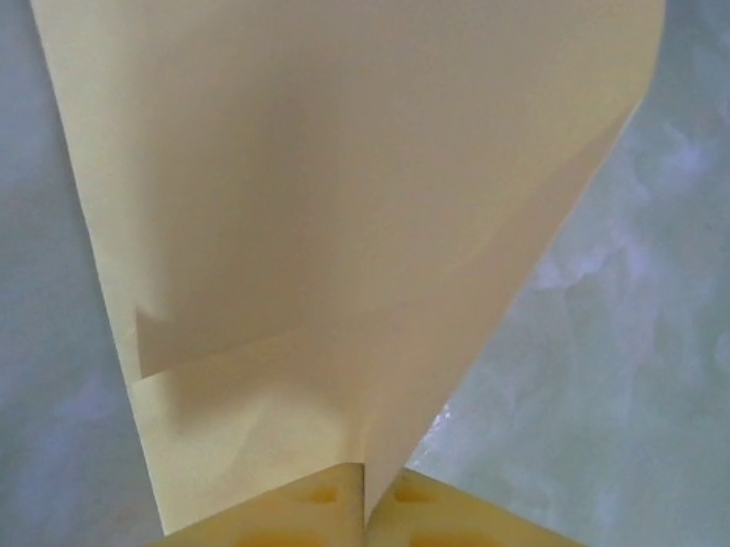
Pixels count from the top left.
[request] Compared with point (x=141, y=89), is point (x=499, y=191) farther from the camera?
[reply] Yep
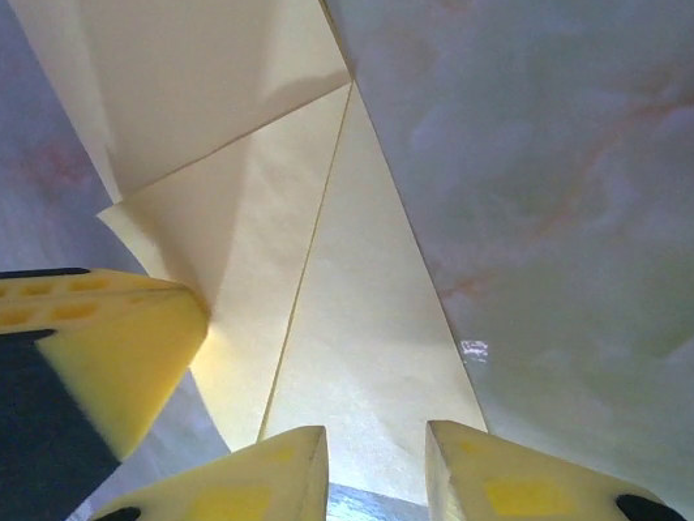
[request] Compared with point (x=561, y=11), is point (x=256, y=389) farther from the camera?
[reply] Yep
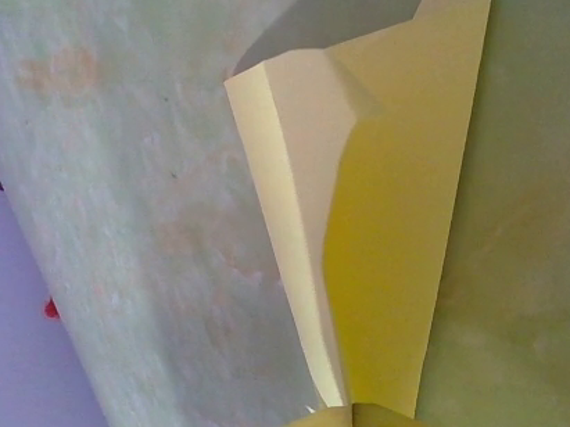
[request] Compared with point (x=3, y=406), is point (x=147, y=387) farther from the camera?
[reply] Nope
